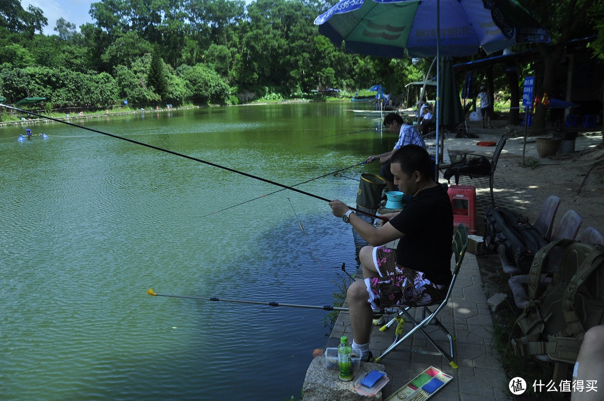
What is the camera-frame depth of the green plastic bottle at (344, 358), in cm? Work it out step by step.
Edge pixels: (343, 335), (346, 381)
True size parallel to the image plane ~ 23.0 cm
Apparent size = sqrt((346 - 343)**2 + (381 - 335)**2) = 46 px
Focal length ~ 450 px
Depth = focal length * true size / apparent size = 450 * 23.0 / 46 = 225.0 cm
